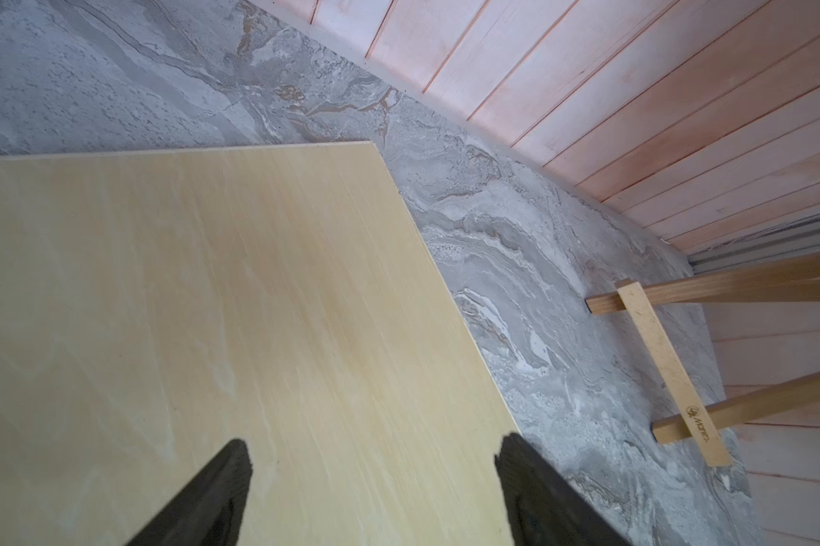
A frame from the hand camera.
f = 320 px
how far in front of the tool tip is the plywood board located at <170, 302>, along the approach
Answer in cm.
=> That'd be 7.9 cm.
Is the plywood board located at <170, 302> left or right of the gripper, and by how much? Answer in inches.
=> Probably 4.2 in to the left.
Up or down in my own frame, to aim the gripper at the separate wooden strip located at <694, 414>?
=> Go down.
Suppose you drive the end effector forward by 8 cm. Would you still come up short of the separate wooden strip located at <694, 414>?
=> Yes
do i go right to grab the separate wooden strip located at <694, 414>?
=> Yes
